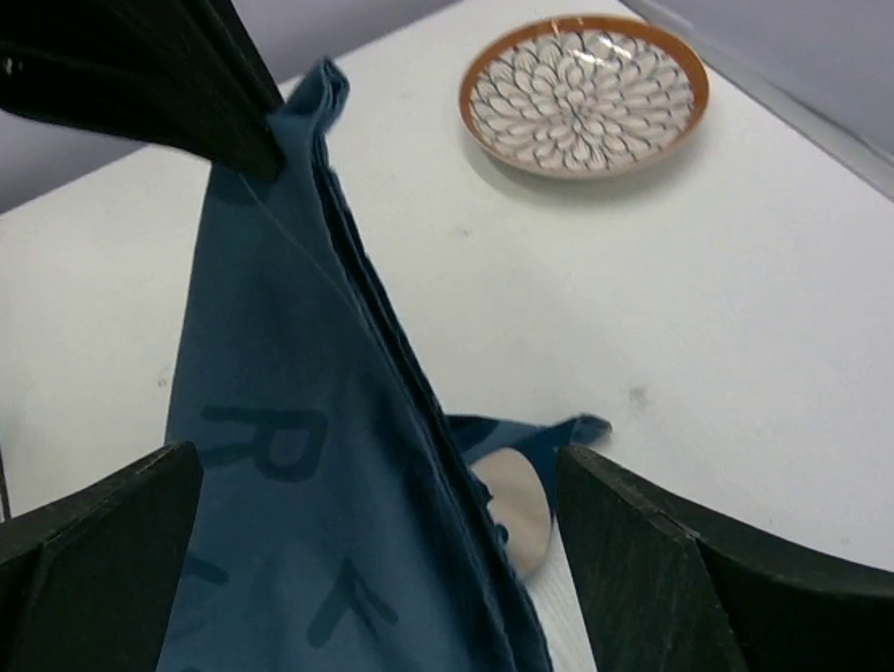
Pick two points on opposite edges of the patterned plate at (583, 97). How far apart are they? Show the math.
Physical span ≈ 20.4 cm
Opposite edges: (460, 97), (707, 97)
Apparent span = 707 - 460 = 247 px
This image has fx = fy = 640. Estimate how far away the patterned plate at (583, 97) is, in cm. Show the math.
Depth = focal length · physical span / apparent span = 640 · 20.4 / 247 = 52.9 cm
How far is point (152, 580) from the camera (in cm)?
11.9
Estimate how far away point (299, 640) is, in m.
0.338
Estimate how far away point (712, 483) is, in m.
0.392
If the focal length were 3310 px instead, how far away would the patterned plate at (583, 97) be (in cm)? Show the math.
Depth = focal length · physical span / apparent span = 3310 · 20.4 / 247 = 273.4 cm
